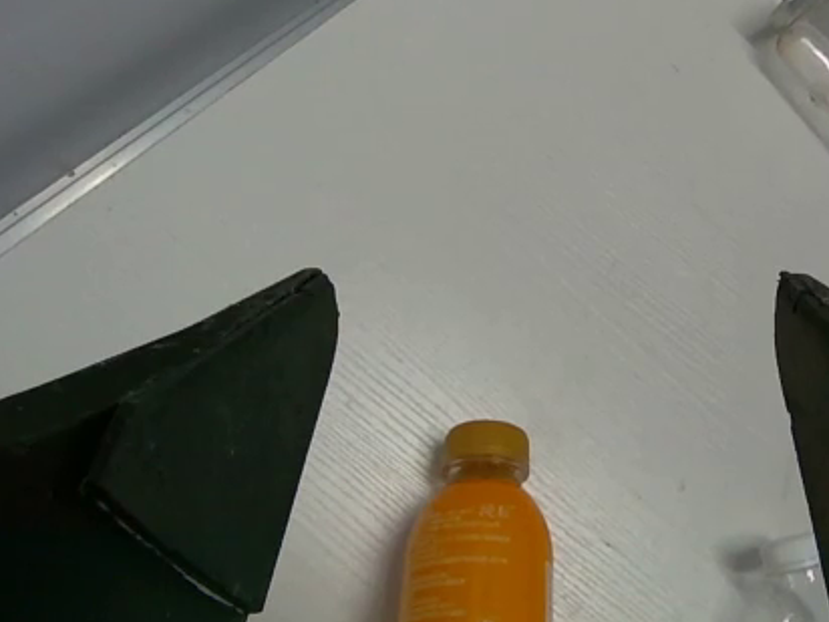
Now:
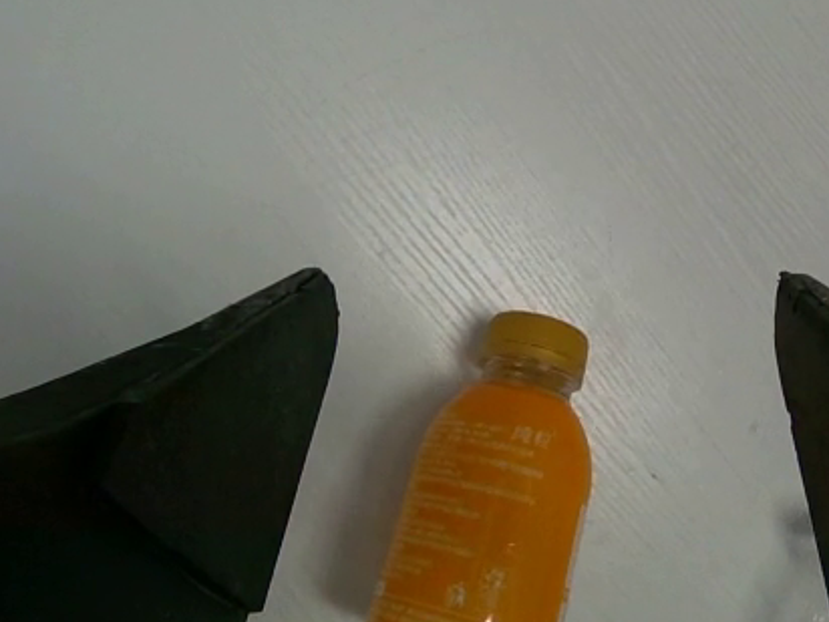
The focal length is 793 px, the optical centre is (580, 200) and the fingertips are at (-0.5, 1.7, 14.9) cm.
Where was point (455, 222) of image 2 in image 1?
[404, 366]
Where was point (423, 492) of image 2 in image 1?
[416, 577]
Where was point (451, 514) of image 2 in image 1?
[442, 586]
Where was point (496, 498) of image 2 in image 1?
[476, 564]
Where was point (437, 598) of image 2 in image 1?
out of view
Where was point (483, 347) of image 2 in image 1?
[444, 457]
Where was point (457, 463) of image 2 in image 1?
[439, 546]
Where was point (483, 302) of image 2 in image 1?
[438, 427]
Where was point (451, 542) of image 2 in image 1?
[446, 608]
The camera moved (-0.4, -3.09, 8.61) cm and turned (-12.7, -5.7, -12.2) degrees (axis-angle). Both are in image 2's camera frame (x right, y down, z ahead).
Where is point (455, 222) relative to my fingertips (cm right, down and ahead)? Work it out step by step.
Same point in image 1: (404, 366)
Lens distortion: small
Without the rotation = (404, 366) rotated by (12.7, 5.7, 12.2) degrees = (476, 157)
Parallax in y = 157 − 222 = -65 px
Pixels from centre = 157 − 200 = -43 px
Depth = (focal length × move down − pixels from centre × move ahead) ÷ parallax = (793 × (-3.09) − (-43) × 8.61) ÷ (-65) = (-2450.37 − (-370.23)) ÷ (-65) = -2080.14 ÷ (-65) = 32.0 cm
Right of the camera = (x − centre x) × depth ÷ focal length = (455 − 580) × 32.0 ÷ 793 = -5.0 cm
Down from the camera = (y − centre y) × depth ÷ focal length = (222 − 200) × 32.0 ÷ 793 = 0.9 cm
Offset = (right, down, depth) − fingertips = (-5.0, 0.9, 32.0) − (-0.5, 1.7, 14.9) = (-4.5, -0.8, 17.1) cm
Is that point where the fingertips would close? no
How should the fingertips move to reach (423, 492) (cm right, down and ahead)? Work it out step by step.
Same point in image 1: (416, 577)
Lens distortion: small
Without the rotation = (416, 577) rotated by (12.7, 5.7, 12.2) degrees = (454, 345)
Parallax in y = 345 − 492 = -147 px
Pixels from centre = 345 − 200 = 145 px
Depth = (focal length × move down − pixels from centre × move ahead) ÷ parallax = (793 × (-3.09) − 145 × 8.61) ÷ (-147) = (-2450.37 − 1248.45) ÷ (-147) = -3698.82 ÷ (-147) = 25.2 cm
Right of the camera = (x − centre x) × depth ÷ focal length = (423 − 580) × 25.2 ÷ 793 = -5.0 cm
Down from the camera = (y − centre y) × depth ÷ focal length = (492 − 200) × 25.2 ÷ 793 = 9.3 cm
Offset = (right, down, depth) − fingertips = (-5.0, 9.3, 25.2) − (-0.5, 1.7, 14.9) = (-4.5, 7.6, 10.3) cm
Is that point where the fingertips would close? no
